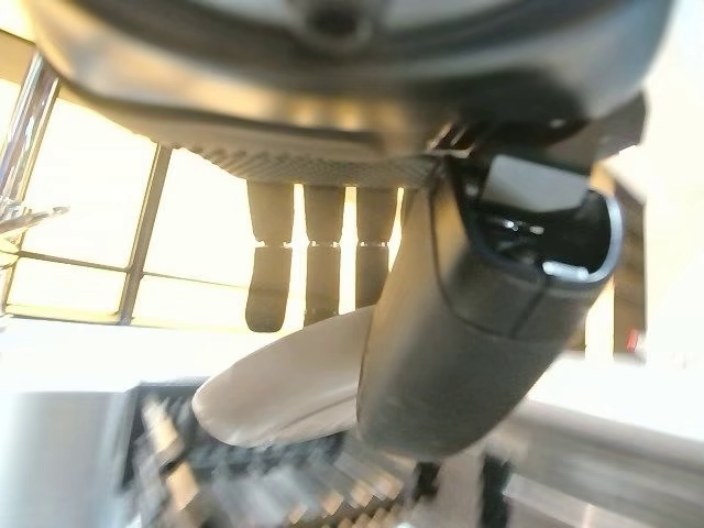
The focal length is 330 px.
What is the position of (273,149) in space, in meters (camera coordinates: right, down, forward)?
(-0.018, -0.026, 0.066)

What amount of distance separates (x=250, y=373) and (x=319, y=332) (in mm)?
29

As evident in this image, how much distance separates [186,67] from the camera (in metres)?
0.050

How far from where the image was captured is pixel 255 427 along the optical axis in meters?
0.111

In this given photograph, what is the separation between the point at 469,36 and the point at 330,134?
26mm

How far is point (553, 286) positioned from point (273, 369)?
0.285ft

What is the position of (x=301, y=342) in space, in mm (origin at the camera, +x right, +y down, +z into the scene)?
(-21, 20, 108)

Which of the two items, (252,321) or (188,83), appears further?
(252,321)

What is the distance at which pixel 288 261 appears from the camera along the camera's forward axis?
0.449 ft

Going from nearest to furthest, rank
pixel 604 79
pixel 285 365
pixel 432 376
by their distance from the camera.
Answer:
pixel 604 79 → pixel 432 376 → pixel 285 365

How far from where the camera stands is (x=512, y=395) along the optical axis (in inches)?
2.90

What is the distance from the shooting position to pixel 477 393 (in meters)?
0.073

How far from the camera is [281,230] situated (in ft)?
0.454

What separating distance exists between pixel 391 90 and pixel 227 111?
0.028 meters

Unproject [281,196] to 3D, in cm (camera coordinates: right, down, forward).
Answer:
(-3.2, -3.2, 12.7)

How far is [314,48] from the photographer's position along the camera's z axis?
46 mm

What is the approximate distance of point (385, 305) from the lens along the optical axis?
8.1cm

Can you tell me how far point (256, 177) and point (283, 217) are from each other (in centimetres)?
5.5

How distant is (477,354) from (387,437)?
1.83 inches

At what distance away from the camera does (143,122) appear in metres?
0.060

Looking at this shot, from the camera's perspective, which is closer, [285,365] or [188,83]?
[188,83]

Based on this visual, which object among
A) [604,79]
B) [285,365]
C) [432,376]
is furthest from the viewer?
[285,365]

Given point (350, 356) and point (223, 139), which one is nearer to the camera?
point (223, 139)
